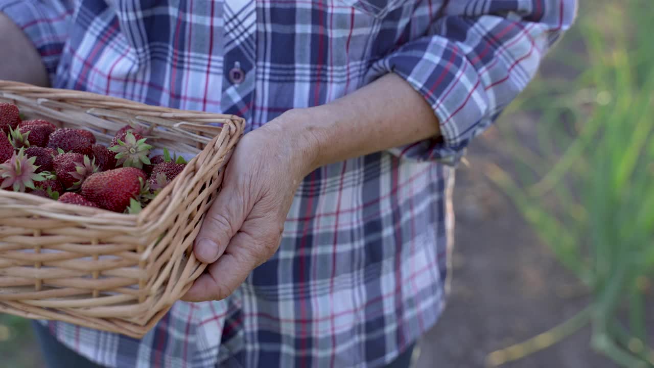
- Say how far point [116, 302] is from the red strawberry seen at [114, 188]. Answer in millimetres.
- Close to 76 millimetres.
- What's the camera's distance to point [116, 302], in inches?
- Maybe 23.2 inches.
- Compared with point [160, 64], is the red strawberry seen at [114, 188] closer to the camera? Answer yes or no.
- Yes.
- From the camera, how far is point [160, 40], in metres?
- Approximately 0.732 metres.
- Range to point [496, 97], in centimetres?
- Roughly 75.3 centimetres from the viewpoint.
